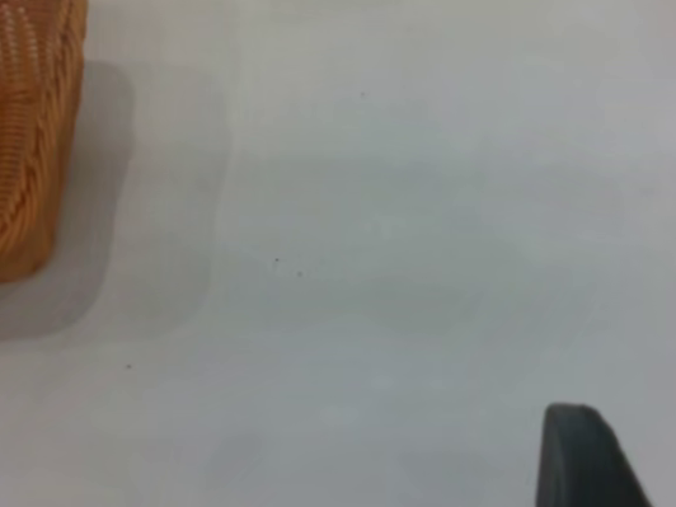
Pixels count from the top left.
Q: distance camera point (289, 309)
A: It's 0.445 m away.
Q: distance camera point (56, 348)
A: It's 0.438 m away.
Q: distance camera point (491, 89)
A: It's 0.512 m away.
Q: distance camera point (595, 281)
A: It's 0.447 m away.
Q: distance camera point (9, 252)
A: It's 0.374 m away.
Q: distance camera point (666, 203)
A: It's 0.469 m away.
